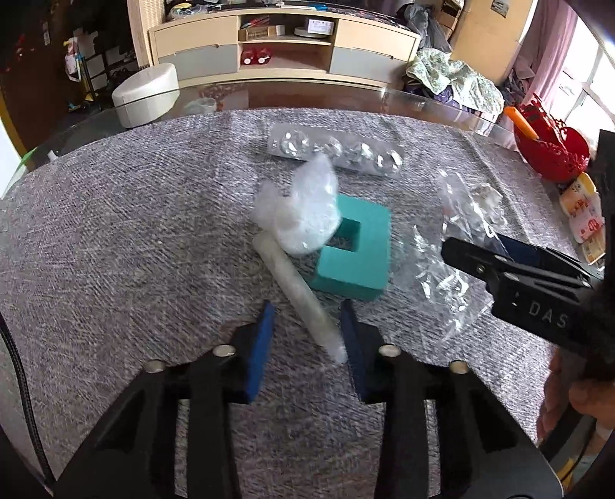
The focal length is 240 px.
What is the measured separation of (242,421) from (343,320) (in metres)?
0.07

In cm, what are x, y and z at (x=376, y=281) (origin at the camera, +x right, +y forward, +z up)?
(3.6, 12.1, -1.8)

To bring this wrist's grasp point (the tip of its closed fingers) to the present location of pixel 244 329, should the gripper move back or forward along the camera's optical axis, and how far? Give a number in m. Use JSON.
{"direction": "back", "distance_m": 0.040}

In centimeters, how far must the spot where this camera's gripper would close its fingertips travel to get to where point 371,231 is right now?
5.8

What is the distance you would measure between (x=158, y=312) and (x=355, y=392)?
0.12m

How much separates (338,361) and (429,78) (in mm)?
1510

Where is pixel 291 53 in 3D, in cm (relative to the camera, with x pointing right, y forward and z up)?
(-10.6, 109.7, 119.5)

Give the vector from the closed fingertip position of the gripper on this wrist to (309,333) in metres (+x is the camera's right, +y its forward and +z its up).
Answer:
(0.001, -0.009, -0.012)

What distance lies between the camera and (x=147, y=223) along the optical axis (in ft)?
0.47

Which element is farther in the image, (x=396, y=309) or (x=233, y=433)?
(x=396, y=309)

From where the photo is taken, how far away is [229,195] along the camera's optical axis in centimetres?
16.0

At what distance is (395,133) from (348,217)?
0.16 meters

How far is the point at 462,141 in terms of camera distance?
0.25 m

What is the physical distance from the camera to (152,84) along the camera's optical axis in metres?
0.64

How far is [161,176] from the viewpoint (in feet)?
0.54

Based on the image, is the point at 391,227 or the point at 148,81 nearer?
the point at 391,227

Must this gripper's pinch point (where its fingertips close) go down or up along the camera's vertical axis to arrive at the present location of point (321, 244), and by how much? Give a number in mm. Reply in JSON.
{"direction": "up", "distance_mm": 36}

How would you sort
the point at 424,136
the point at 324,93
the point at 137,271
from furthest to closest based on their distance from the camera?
the point at 324,93 > the point at 424,136 > the point at 137,271

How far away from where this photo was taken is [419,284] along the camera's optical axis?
143mm

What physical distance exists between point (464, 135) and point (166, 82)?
1.10 metres

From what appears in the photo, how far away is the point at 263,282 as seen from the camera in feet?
0.44

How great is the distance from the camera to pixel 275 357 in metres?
0.11

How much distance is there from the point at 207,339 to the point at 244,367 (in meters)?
0.05

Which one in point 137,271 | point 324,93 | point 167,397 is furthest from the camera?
point 324,93

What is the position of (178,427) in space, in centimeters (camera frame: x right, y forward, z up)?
(-6.9, 8.4, -9.6)

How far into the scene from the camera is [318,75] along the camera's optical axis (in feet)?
3.52
